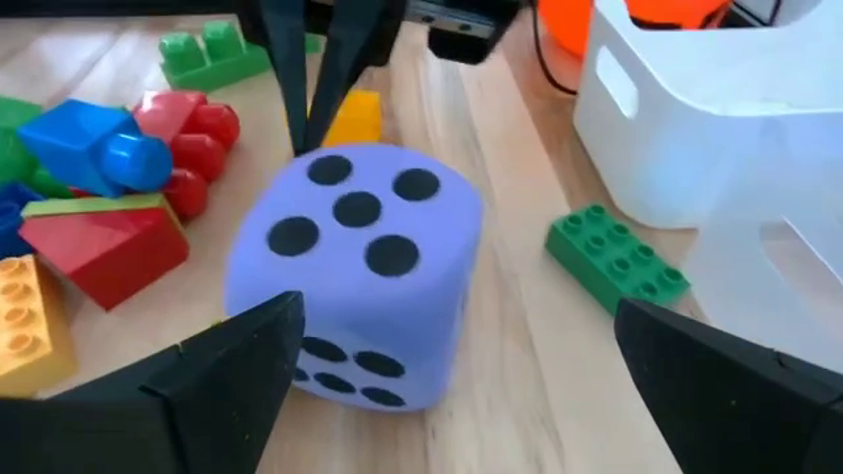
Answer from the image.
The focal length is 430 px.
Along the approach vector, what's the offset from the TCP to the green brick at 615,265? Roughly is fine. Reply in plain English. Approx. 4 inches.
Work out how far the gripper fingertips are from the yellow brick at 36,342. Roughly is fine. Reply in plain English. About 7 inches from the yellow brick at 36,342.
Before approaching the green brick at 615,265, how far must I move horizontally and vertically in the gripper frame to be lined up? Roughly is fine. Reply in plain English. You'd move 3 inches right and 1 inch down.
